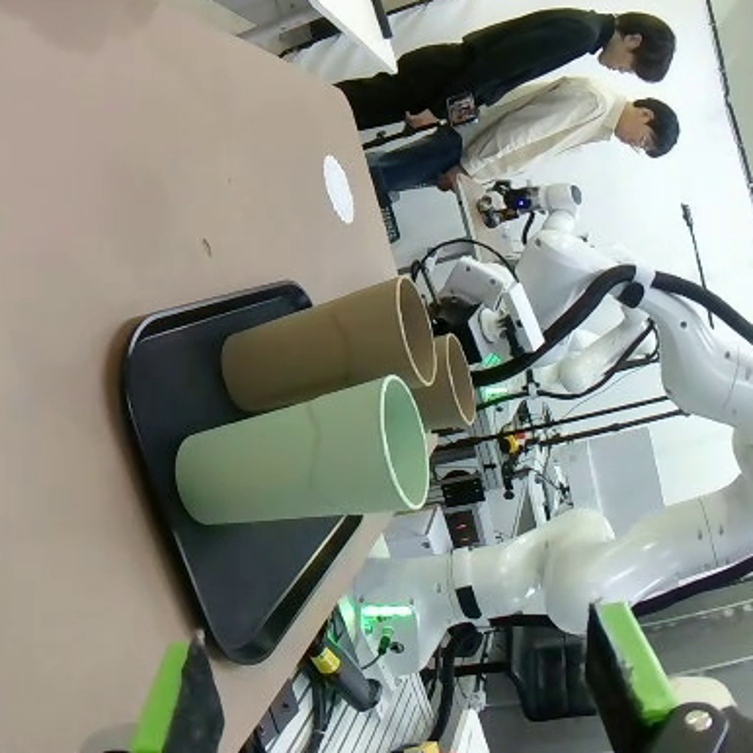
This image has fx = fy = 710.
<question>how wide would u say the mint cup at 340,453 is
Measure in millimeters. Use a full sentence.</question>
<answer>The breadth of the mint cup at 340,453 is about 70 mm.</answer>
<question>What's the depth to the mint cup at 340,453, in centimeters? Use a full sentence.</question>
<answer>From the viewpoint of this photo, the mint cup at 340,453 is 40.5 cm away.</answer>
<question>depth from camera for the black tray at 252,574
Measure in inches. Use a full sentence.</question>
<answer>The range from the camera to the black tray at 252,574 is 20.8 in.</answer>
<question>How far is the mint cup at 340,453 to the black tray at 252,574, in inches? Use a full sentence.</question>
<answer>In the real scene, the mint cup at 340,453 and the black tray at 252,574 are separated by 7.2 in, point to point.</answer>
